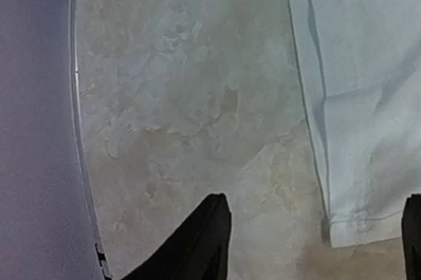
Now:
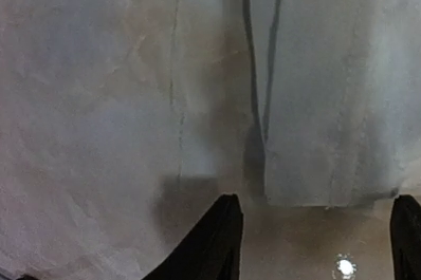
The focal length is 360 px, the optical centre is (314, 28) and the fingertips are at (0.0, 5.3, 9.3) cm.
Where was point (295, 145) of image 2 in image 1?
[341, 219]
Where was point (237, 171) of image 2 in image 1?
[319, 237]
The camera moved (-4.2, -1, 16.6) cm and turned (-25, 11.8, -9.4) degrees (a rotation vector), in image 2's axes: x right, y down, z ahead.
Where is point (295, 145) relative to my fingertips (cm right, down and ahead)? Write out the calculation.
Same point in image 1: (341, 219)
Lens distortion: too large to triangulate
Estimated depth ≈ 9.9 cm
Right of the camera ≈ -0.5 cm
Down from the camera ≈ 3.4 cm
Offset = (right, down, depth) − fingertips = (-0.5, 3.4, 9.9) − (0.0, 5.3, 9.3) = (-0.5, -1.9, 0.6) cm
Between the fingers? maybe
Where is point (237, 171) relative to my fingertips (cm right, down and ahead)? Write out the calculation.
Same point in image 1: (319, 237)
Lens distortion: too large to triangulate
Estimated depth ≈ 10.3 cm
Right of the camera ≈ -2.4 cm
Down from the camera ≈ 4.4 cm
Offset = (right, down, depth) − fingertips = (-2.4, 4.4, 10.3) − (0.0, 5.3, 9.3) = (-2.4, -0.9, 1.0) cm
Between the fingers? maybe
